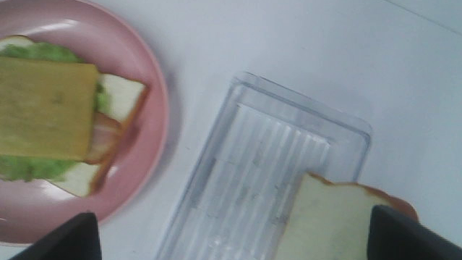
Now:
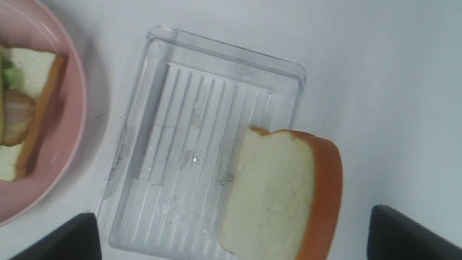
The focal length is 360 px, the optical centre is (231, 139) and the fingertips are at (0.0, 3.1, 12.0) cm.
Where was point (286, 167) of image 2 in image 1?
[360, 221]
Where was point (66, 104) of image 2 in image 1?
[141, 131]
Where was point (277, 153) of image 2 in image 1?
[347, 206]
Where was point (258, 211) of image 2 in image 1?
[321, 258]
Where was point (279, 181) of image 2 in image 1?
[350, 233]
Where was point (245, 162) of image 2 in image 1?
[303, 207]
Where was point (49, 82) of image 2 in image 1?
[133, 110]
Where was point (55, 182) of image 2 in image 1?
[126, 203]
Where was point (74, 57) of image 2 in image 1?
[160, 89]
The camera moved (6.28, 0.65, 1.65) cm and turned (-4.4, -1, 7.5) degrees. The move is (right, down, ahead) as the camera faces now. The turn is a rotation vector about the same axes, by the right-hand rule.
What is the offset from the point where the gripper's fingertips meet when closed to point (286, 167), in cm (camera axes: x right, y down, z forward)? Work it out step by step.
Match in image 1: (360, 221)
Lens distortion: small
Without the rotation = (360, 221) rotated by (4.4, 1, -7.5) degrees = (373, 175)
Shift in x = 373 − 286 = 87 px
Pixels from centre = 373 − 231 = 142 px
Depth = (focal length × move right − pixels from centre × move ahead) / shift = (360 × 6.28 − 142 × 1.65) / 87 = (2260.8 − 234.3) / 87 = 2026.5 / 87 = 23.3 cm
Right of the camera = (x − centre x) × depth / focal length = (286 − 231) × 23.3 / 360 = 3.6 cm
Down from the camera = (y − centre y) × depth / focal length = (167 − 139) × 23.3 / 360 = 1.8 cm
Offset = (right, down, depth) − fingertips = (3.6, 1.8, 23.3) − (0.0, 3.1, 12.0) = (3.6, -1.3, 11.3) cm
Between the fingers? no
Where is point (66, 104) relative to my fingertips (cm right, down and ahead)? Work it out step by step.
Match in image 1: (141, 131)
Lens distortion: small
Without the rotation = (141, 131) rotated by (4.4, 1, -7.5) degrees = (145, 115)
Shift in x = 145 − 66 = 79 px
Pixels from centre = 145 − 231 = -86 px
Depth = (focal length × move right − pixels from centre × move ahead) / shift = (360 × 6.28 − (-86) × 1.65) / 79 = (2260.8 − (-141.9)) / 79 = 2402.7 / 79 = 30.4 cm
Right of the camera = (x − centre x) × depth / focal length = (66 − 231) × 30.4 / 360 = -13.9 cm
Down from the camera = (y − centre y) × depth / focal length = (104 − 139) × 30.4 / 360 = -3.0 cm
Offset = (right, down, depth) − fingertips = (-13.9, -3.0, 30.4) − (0.0, 3.1, 12.0) = (-13.9, -6.1, 18.4) cm
Between the fingers? no
